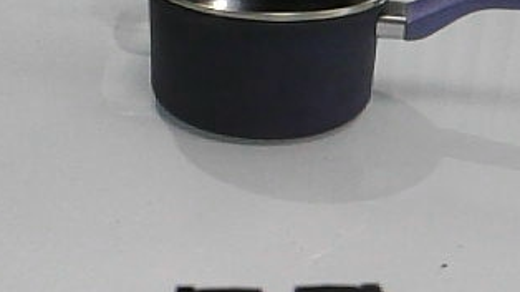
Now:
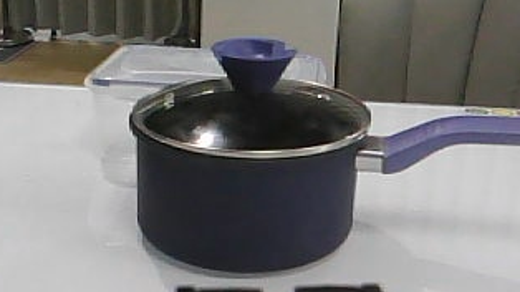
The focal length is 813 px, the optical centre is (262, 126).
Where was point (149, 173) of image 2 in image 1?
[163, 37]
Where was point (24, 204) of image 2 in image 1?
[35, 70]
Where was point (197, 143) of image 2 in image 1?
[213, 5]
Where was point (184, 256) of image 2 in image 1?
[200, 122]
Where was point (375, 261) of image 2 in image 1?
[394, 130]
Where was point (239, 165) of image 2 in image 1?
[256, 28]
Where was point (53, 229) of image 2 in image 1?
[66, 95]
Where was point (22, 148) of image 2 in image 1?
[32, 15]
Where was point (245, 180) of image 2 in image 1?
[263, 44]
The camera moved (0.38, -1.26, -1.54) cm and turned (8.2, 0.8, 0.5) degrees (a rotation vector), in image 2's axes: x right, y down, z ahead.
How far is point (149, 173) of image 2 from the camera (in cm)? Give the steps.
Match in image 1: (163, 37)
Lens distortion: small
Corrected for the turn = (163, 37) rotated by (-8.2, -0.8, -0.5) degrees = (152, 155)
Shift in y = 155 - 173 = -18 px
Pixels from centre = 155 - 126 = 29 px
Depth = (focal length * move down - pixels from centre * move ahead) / shift = (813 * (-1.26) - 29 * (-1.54)) / (-18) = (-1024.38 - (-44.66)) / (-18) = -979.72 / (-18) = 54.4 cm
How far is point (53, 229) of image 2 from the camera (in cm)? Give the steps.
Match in image 1: (66, 95)
Lens distortion: small
Corrected for the turn = (66, 95) rotated by (-8.2, -0.8, -0.5) degrees = (53, 214)
Shift in y = 214 - 229 = -15 px
Pixels from centre = 214 - 126 = 88 px
Depth = (focal length * move down - pixels from centre * move ahead) / shift = (813 * (-1.26) - 88 * (-1.54)) / (-15) = (-1024.38 - (-135.52)) / (-15) = -888.86 / (-15) = 59.3 cm
